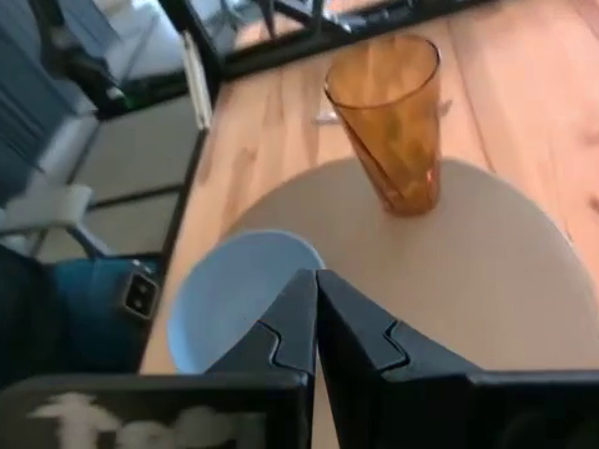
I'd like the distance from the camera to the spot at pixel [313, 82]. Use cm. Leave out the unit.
62.1
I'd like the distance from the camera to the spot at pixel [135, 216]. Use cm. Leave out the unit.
197.0
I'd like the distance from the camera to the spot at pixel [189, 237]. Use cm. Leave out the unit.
51.8
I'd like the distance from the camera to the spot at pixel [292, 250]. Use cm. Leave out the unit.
36.8
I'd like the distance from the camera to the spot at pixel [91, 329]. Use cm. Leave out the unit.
70.2
